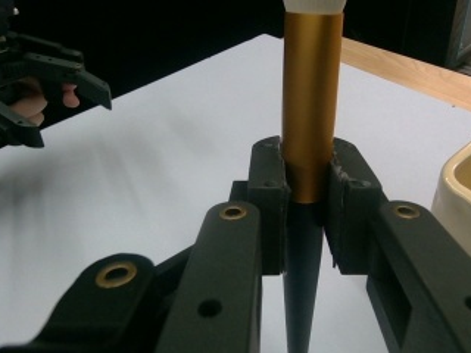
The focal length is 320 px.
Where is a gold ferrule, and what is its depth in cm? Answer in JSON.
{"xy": [312, 31], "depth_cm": 8.0}
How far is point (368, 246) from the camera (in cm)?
8.3
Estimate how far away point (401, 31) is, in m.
1.437
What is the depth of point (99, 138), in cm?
44.2
